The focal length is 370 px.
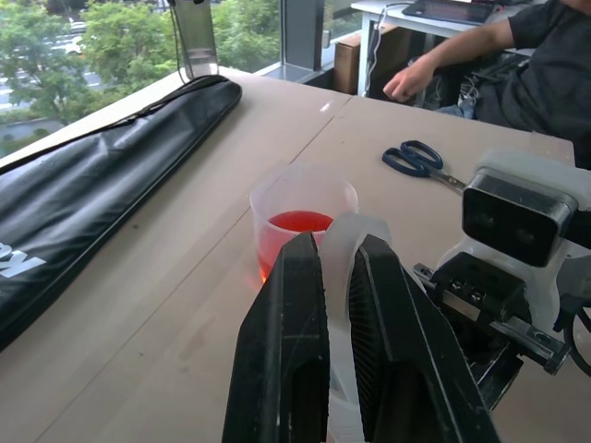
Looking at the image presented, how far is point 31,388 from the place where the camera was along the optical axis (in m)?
0.279

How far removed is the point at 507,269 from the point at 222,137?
18.01 inches

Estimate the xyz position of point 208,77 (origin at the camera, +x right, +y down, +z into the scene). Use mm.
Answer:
(-162, -262, 629)

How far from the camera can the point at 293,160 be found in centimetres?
52.0

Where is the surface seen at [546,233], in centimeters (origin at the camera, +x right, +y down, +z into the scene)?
(10.3, 0.2, 15.4)

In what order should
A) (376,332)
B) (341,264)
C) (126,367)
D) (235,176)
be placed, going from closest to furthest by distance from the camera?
(376,332), (341,264), (126,367), (235,176)

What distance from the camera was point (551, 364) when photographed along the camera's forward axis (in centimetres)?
16.0

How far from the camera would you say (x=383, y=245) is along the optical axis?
0.087 meters

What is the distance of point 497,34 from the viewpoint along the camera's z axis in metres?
0.907

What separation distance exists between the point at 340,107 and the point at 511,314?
1.742ft

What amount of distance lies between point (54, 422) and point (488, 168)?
0.330m

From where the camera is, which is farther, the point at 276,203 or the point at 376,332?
the point at 276,203

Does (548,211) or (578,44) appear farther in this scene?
(578,44)

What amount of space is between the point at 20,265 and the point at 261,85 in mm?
512

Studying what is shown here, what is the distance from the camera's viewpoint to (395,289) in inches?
2.78

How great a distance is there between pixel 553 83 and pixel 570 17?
156 millimetres

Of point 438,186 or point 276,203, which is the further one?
point 438,186

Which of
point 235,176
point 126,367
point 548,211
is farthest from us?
point 235,176

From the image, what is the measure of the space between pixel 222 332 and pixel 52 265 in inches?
6.71

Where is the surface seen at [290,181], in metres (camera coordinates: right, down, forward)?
(-0.010, -0.044, 0.348)

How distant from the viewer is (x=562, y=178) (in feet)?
0.507

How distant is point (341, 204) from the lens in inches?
13.00

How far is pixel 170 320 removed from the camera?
0.328m
